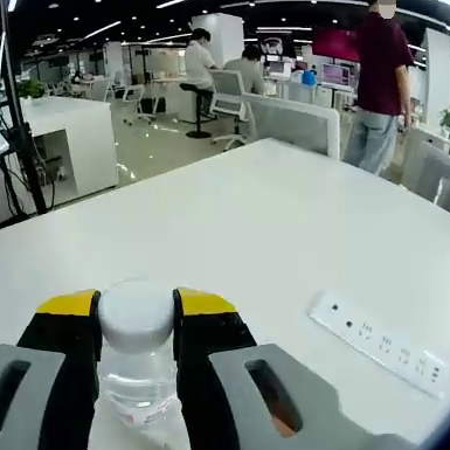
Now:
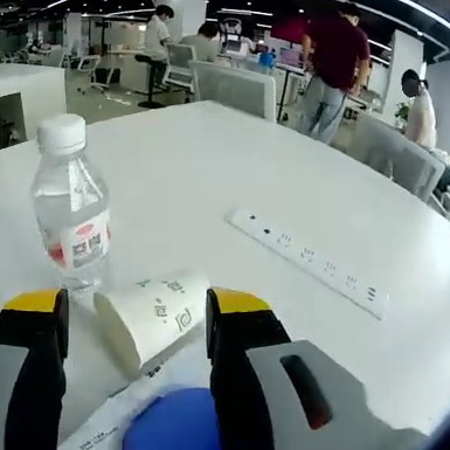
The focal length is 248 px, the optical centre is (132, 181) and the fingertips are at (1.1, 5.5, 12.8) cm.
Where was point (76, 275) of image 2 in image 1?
[143, 425]
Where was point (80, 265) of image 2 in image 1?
[148, 422]
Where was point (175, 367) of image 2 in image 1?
out of view
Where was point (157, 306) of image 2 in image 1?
out of view
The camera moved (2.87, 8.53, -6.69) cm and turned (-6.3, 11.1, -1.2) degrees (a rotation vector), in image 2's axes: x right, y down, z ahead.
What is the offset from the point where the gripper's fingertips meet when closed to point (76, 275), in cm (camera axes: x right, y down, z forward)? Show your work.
Same point in image 1: (143, 425)
Lens distortion: too large to triangulate
Depth: about 20.3 cm
Right of the camera: about -4.9 cm
Down from the camera: about 8.2 cm
Offset = (right, down, depth) - fingertips = (-4.9, 8.2, 20.3) - (1.1, 5.5, 12.8) = (-6.0, 2.7, 7.5) cm
Between the fingers? no
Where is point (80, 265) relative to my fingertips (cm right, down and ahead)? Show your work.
Same point in image 1: (148, 422)
Lens distortion: too large to triangulate
Depth: about 19.4 cm
Right of the camera: about -4.3 cm
Down from the camera: about 7.0 cm
Offset = (right, down, depth) - fingertips = (-4.3, 7.0, 19.4) - (1.1, 5.5, 12.8) = (-5.4, 1.5, 6.6) cm
Between the fingers? no
